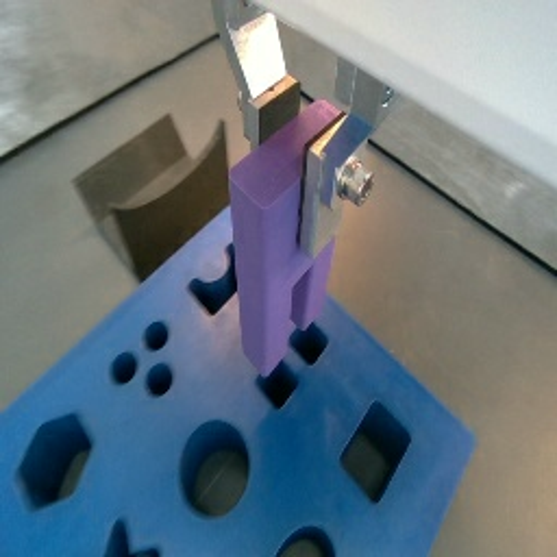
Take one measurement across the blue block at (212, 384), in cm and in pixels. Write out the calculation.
True span: about 25.5 cm
Edges: (35, 384), (418, 384)
Span in pixels = 418 - 35 = 383 px
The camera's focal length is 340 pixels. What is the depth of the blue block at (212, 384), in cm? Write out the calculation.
Distance from the camera = focal length * true span / span in pixels = 340 * 25.5 / 383 = 22.6 cm
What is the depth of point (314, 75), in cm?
45.0
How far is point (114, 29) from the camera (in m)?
0.447
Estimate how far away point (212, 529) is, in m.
0.187
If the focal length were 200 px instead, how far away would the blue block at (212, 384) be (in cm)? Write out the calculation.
Distance from the camera = focal length * true span / span in pixels = 200 * 25.5 / 383 = 13.3 cm
